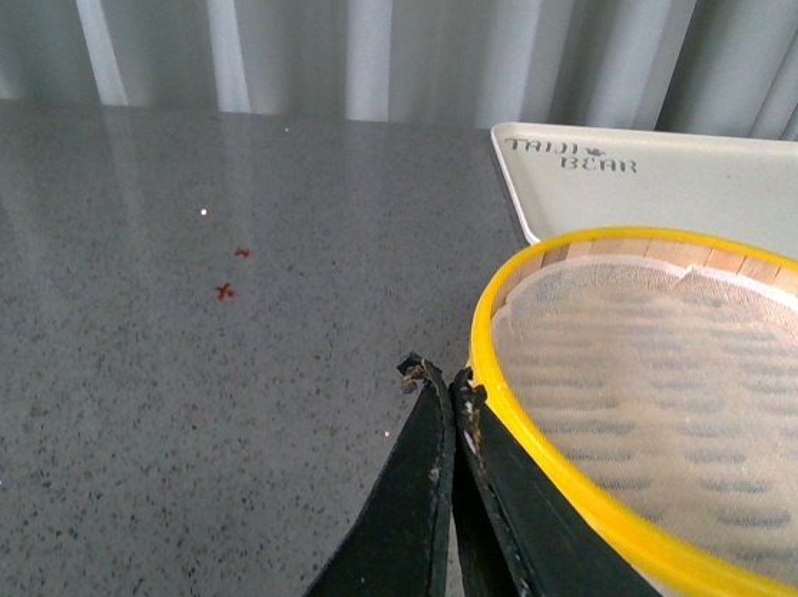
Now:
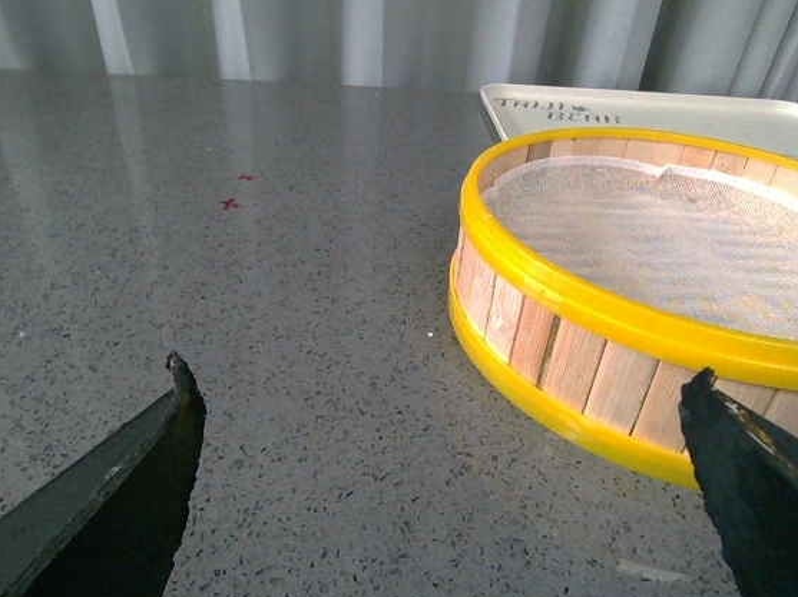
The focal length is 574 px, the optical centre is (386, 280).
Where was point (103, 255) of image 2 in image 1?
[89, 366]
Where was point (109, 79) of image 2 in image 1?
[102, 112]
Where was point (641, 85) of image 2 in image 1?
[659, 118]
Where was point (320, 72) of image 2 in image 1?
[323, 105]
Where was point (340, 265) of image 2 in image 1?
[340, 380]
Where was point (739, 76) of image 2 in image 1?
[763, 114]
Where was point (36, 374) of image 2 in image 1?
[11, 542]
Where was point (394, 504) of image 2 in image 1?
out of view
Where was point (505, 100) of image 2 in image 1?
[516, 141]
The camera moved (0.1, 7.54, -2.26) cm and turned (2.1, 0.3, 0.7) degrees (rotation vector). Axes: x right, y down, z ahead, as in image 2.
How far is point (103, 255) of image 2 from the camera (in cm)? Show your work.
Same point in image 1: (89, 366)
Lens distortion: small
Corrected for the turn = (89, 366) rotated by (-2.1, -0.3, -0.7) degrees = (84, 392)
Shift in y = 392 - 255 = 137 px
Pixels from centre = 392 - 280 = 112 px
Depth = (focal length · move down - pixels from centre · move ahead) / shift = (574 · 7.54 - 112 · (-2.26)) / 137 = (4327.96 - (-253.12)) / 137 = 4581.08 / 137 = 33.4 cm
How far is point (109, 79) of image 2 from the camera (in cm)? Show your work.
Same point in image 1: (102, 112)
Lens distortion: small
Corrected for the turn = (102, 112) rotated by (-2.1, -0.3, -0.7) degrees = (99, 138)
Shift in y = 138 - 79 = 59 px
Pixels from centre = 138 - 280 = -142 px
Depth = (focal length · move down - pixels from centre · move ahead) / shift = (574 · 7.54 - (-142) · (-2.26)) / 59 = (4327.96 - 320.92) / 59 = 4007.04 / 59 = 67.9 cm
